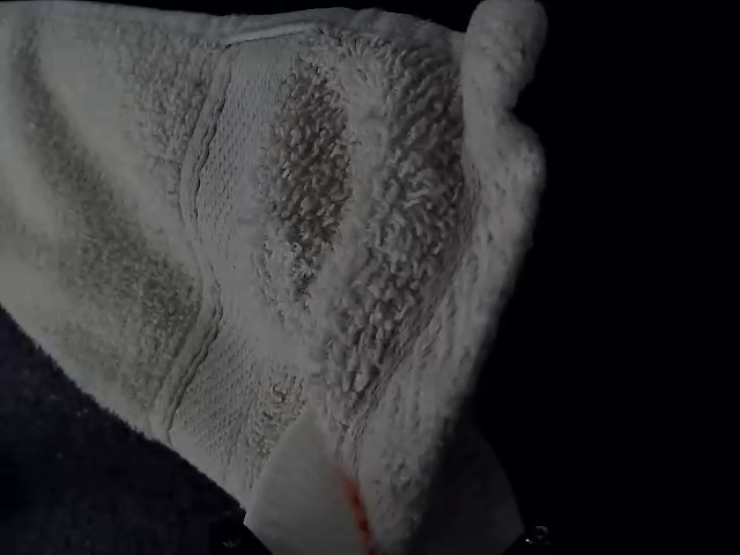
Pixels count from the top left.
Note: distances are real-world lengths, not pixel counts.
- Quick check: how far is the spot at (82, 230) from the spot at (52, 250)?
- 1.3 cm
- Figure out whether the spot at (189, 509) or the spot at (176, 161) is nearer the camera.
- the spot at (176, 161)
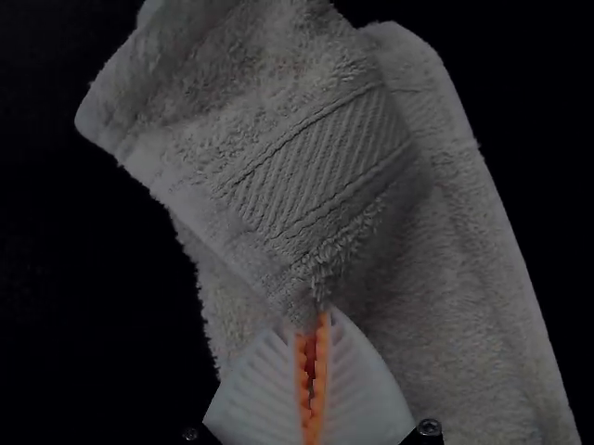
- Quick check: how far is the spot at (301, 121) from the spot at (235, 160)?
- 2.0 cm
- Figure out whether the spot at (431, 57) or the spot at (301, 121) is nearer the camera.
- the spot at (301, 121)
